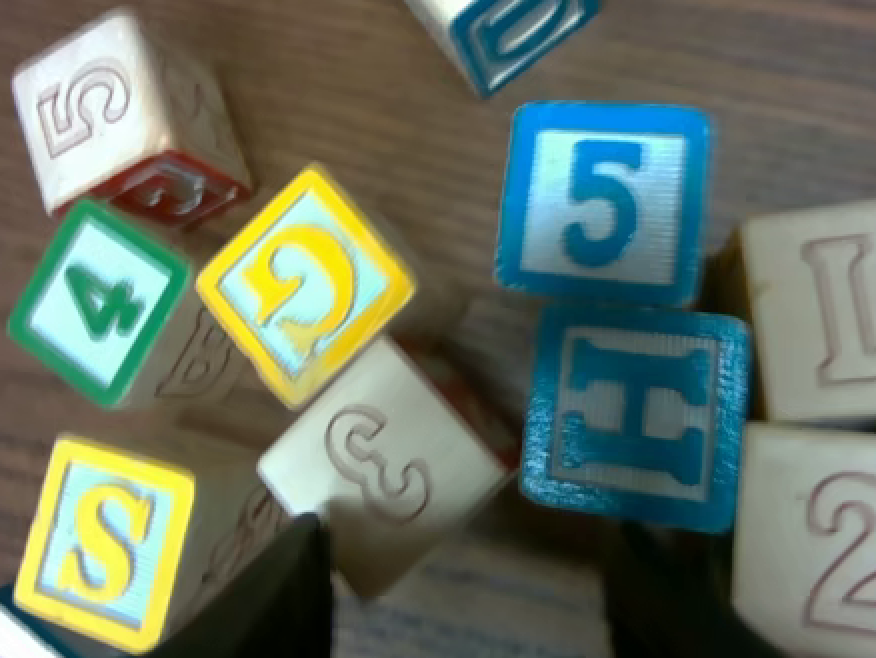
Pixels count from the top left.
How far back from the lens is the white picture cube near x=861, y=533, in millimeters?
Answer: 85 millimeters.
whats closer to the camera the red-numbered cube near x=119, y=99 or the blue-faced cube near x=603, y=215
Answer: The blue-faced cube.
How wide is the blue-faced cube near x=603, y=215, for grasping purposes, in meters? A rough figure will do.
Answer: 0.03 meters.
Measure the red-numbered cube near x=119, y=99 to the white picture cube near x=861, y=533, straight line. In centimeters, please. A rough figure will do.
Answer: 14 centimeters.
